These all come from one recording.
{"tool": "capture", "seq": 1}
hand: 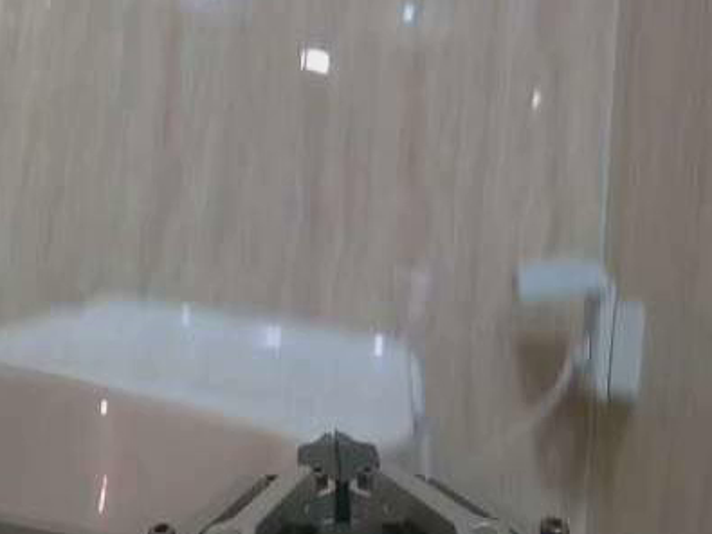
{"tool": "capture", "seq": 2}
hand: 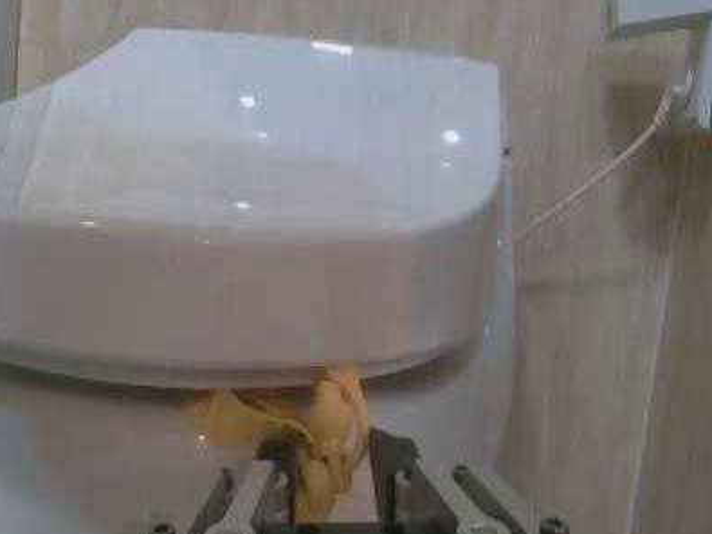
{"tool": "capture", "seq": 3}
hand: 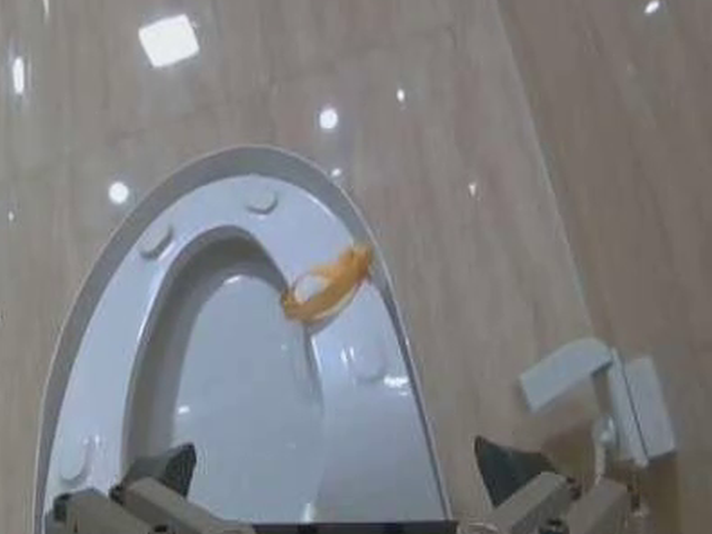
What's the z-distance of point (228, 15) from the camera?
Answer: It's about 1067 millimetres away.
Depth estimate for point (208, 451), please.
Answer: Estimated at 594 millimetres.
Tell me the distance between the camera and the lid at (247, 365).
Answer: The camera is 629 millimetres from the lid at (247, 365).
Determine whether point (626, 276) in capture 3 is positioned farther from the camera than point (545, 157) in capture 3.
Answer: No
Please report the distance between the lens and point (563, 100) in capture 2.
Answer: About 818 millimetres from the camera.
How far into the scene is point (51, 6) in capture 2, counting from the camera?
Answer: Maybe 898 millimetres.
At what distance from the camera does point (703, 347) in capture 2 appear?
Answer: That's 622 millimetres.
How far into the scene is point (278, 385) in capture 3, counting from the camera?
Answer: It's roughly 612 millimetres from the lens.
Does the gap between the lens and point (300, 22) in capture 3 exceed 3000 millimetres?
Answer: No
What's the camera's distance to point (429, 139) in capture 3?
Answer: Depth: 956 millimetres.
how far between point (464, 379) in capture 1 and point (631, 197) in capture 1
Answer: About 284 millimetres apart.
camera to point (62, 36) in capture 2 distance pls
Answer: 892 millimetres or so.
